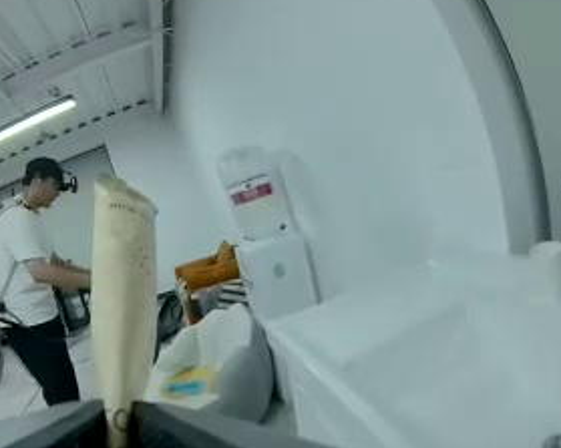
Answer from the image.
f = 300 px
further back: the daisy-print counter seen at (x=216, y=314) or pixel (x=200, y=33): Daisy-print counter not visible.
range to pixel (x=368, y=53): 0.84 metres.
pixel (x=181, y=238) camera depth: 4.25 metres.
